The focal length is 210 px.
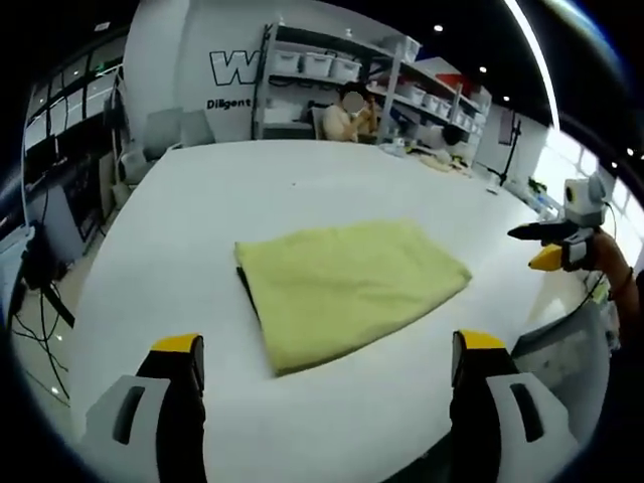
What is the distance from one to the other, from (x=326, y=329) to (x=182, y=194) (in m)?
0.464

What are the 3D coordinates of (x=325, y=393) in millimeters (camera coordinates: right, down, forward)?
(-1, 150, 172)

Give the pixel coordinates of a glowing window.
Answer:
(564, 151)

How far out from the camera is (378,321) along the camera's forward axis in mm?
250

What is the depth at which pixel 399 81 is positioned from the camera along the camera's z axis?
2.557m

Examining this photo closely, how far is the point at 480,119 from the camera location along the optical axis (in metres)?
3.210

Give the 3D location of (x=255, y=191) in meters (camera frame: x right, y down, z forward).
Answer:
(-0.173, -0.120, 0.484)

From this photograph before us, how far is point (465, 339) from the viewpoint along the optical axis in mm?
83

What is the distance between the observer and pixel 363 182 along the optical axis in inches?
25.11

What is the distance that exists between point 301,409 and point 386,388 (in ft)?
0.299

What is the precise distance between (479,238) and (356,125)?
1.338 meters

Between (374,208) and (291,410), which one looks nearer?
(291,410)

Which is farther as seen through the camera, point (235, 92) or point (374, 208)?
point (235, 92)

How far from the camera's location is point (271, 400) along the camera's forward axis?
15.7 centimetres

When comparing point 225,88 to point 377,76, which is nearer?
point 225,88

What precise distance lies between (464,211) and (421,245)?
373 millimetres

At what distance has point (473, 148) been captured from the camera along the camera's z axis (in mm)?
3660

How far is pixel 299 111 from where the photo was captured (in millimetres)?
2163
